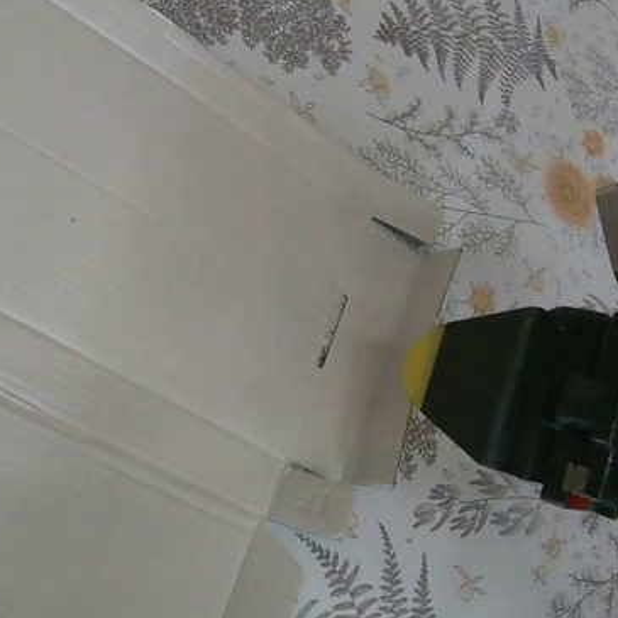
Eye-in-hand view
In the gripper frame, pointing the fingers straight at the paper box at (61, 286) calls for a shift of 3.4 in left and 1.5 in down.
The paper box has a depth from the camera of 10.1 in.
